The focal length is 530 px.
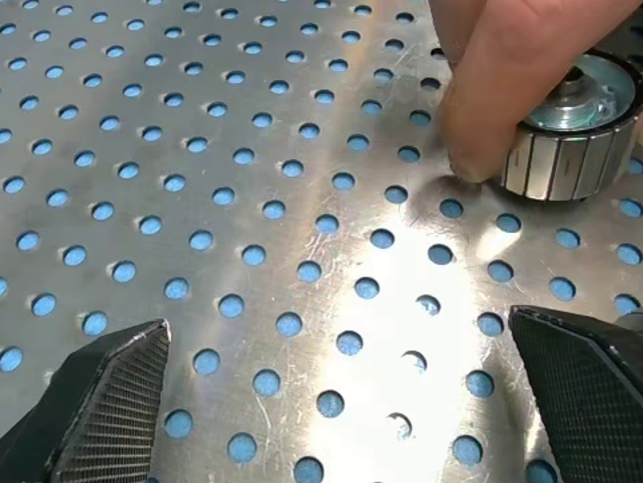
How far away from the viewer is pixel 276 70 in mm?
170

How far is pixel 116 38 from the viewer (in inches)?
7.08

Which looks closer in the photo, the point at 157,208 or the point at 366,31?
the point at 157,208

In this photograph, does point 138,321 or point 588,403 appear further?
point 138,321

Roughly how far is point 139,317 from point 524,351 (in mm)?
84

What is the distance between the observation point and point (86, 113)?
0.526 ft

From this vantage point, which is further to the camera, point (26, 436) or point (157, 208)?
point (157, 208)

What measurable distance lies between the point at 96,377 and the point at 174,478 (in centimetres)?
4.2

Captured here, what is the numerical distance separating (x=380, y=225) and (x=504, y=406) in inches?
2.04

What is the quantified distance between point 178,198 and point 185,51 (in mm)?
62

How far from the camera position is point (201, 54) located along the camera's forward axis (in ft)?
0.573

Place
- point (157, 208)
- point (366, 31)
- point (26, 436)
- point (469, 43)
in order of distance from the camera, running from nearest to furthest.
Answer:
point (26, 436) < point (469, 43) < point (157, 208) < point (366, 31)

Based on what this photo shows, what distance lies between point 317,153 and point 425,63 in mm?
51

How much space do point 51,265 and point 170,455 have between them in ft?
0.197

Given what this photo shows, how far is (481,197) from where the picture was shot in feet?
0.463

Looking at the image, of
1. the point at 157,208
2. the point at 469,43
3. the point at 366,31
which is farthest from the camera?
the point at 366,31

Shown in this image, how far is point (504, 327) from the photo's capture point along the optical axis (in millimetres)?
122

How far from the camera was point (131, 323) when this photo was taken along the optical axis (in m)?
0.122

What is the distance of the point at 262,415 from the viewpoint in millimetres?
109

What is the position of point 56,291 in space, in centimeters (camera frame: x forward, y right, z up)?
(12.7, -6.6, -1.2)

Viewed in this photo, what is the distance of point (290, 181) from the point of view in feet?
0.474

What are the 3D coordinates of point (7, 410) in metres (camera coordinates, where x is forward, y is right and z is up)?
(0.110, -0.070, -0.038)

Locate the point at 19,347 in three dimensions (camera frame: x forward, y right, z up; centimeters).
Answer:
(11.8, -7.1, -2.5)
